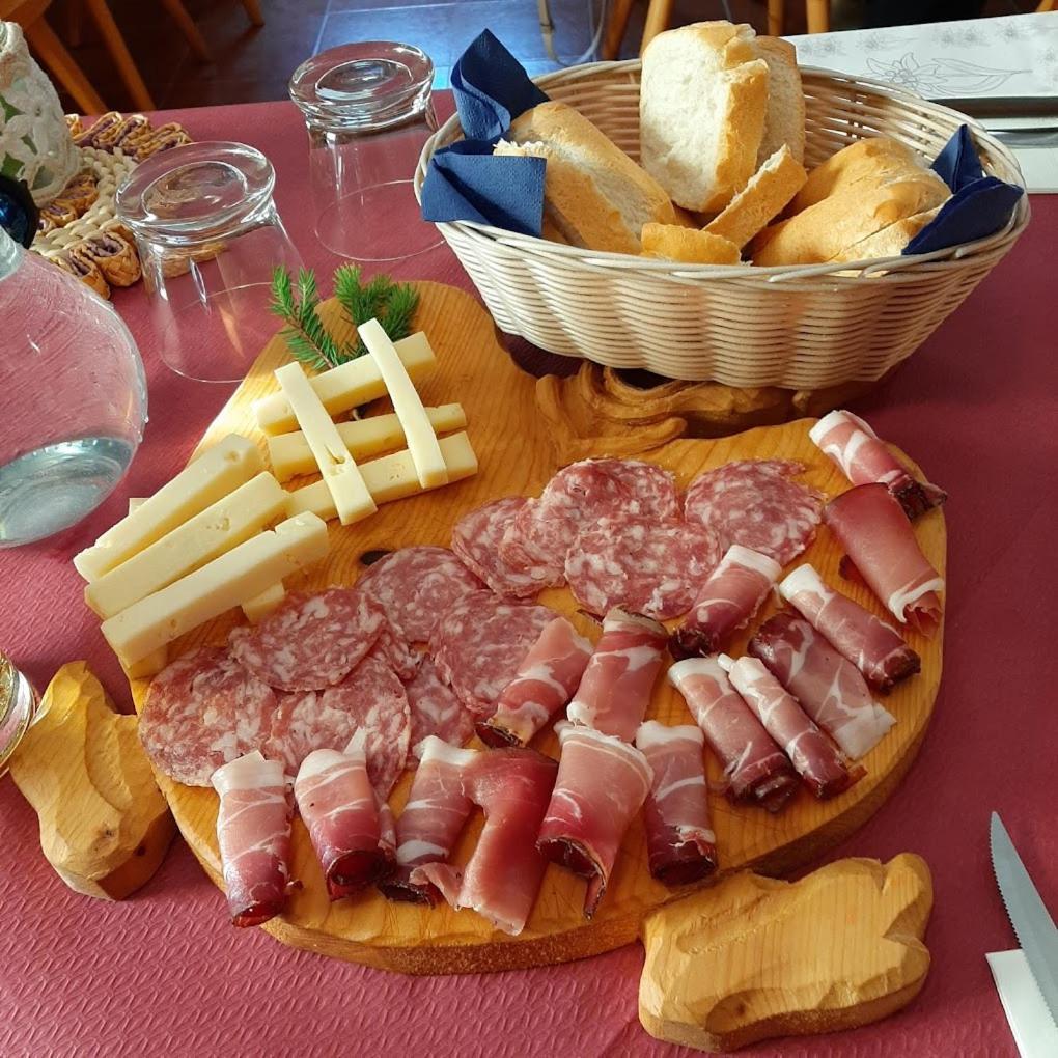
the yellow cheese stick at (217, 588) distance to camera = 58 centimeters
the point at (414, 650) distance to camera = 59 centimeters
distance from the upside down glass at (209, 253) to the wicker bread basket at (732, 298) = 25 centimeters
distance between the prosciutto roll at (591, 804) and the yellow cheese stick at (217, 588) = 16 centimeters
the point at (433, 631) depth value = 59 centimeters
dist the point at (1028, 816) to the point at (433, 631) = 21 centimeters
